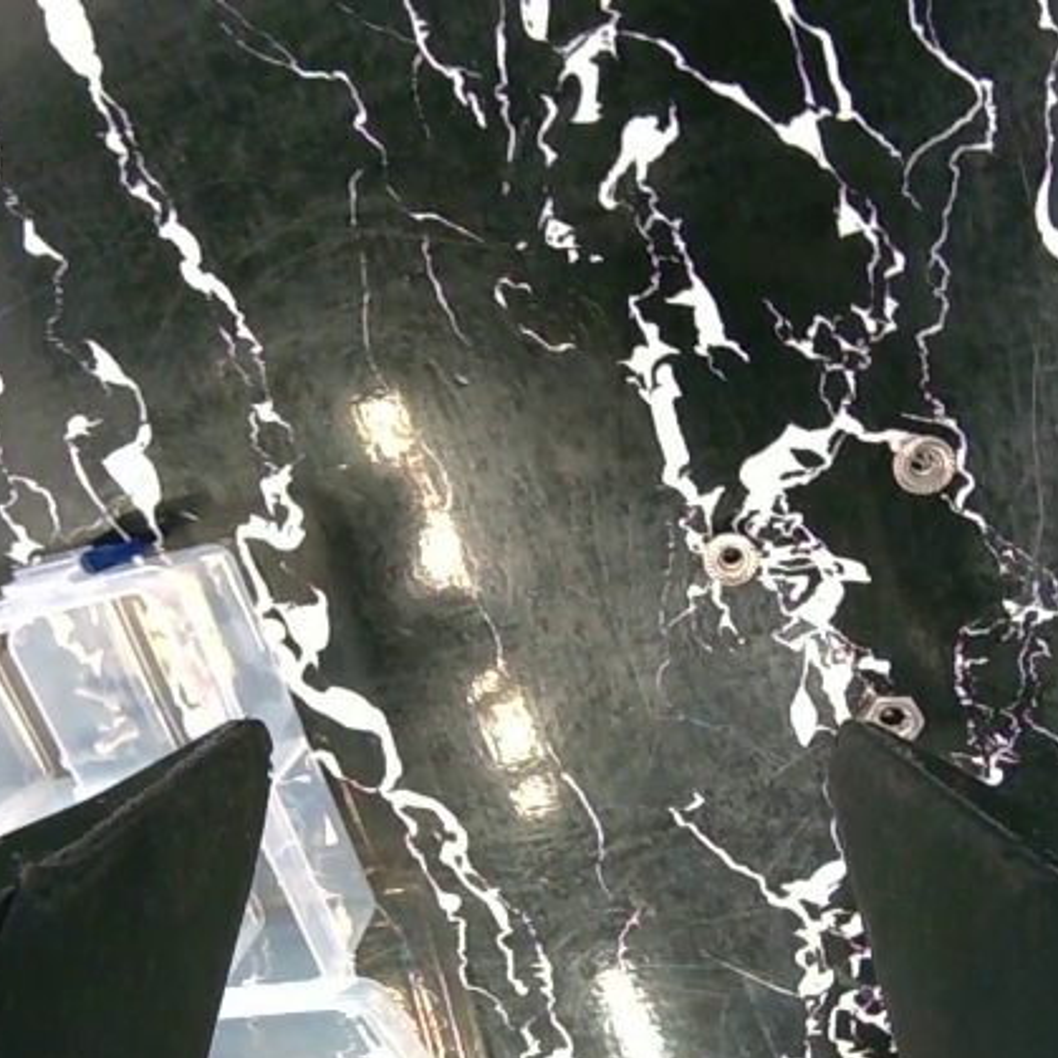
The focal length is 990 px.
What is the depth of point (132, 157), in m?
0.237
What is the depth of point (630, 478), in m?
0.244
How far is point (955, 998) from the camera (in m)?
0.104
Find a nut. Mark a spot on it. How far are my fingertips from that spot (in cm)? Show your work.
Where the fingertips would meet: pixel (546, 745), depth ≈ 14.9 cm
Nut: pixel (927, 460), depth ≈ 22.8 cm
Forward = object depth - fingertip depth = 22.8 - 14.9 = 7.9 cm
Right of the fingertips ≈ 8.7 cm
Down from the fingertips ≈ -5.5 cm
Straight-line distance = √(forward² + right² + down²) = √(7.9² + 8.7² + (-5.5)²) = 13.0 cm
